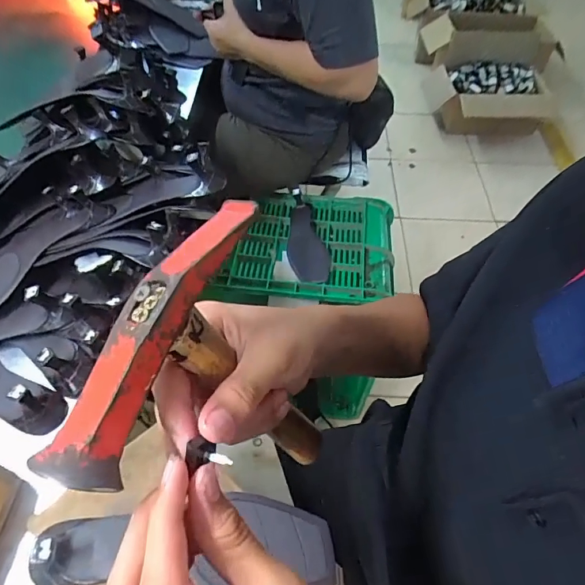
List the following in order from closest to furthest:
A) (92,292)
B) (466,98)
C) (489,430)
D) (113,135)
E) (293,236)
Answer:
1. (489,430)
2. (92,292)
3. (113,135)
4. (293,236)
5. (466,98)

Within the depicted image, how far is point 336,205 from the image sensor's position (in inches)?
39.08

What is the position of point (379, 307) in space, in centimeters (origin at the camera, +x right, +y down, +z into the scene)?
(8.1, 1.4, 40.2)

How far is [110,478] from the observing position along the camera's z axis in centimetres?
16.7

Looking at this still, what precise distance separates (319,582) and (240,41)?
0.863 meters

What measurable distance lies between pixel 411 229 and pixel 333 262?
3.134 ft

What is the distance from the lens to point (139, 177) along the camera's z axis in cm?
60.0

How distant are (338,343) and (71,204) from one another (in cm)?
44.9

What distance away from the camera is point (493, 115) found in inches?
83.32

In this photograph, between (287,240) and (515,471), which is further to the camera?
(287,240)

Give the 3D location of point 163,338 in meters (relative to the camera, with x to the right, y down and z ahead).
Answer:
(-0.056, 0.020, 0.187)

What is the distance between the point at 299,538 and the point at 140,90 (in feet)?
2.026

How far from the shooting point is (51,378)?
47.7 cm

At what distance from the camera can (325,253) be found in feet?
2.952

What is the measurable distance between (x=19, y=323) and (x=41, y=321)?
0.025 meters

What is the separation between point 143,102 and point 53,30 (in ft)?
2.488

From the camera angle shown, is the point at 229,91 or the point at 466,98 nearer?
the point at 229,91

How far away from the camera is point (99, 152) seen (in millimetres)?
621

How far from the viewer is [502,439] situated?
0.248 m

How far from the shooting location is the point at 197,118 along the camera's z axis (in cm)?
101.6

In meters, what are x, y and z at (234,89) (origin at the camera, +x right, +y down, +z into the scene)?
(-0.128, -0.445, 0.944)

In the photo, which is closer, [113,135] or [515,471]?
[515,471]

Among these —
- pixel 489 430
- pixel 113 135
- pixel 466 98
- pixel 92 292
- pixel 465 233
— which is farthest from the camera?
pixel 466 98
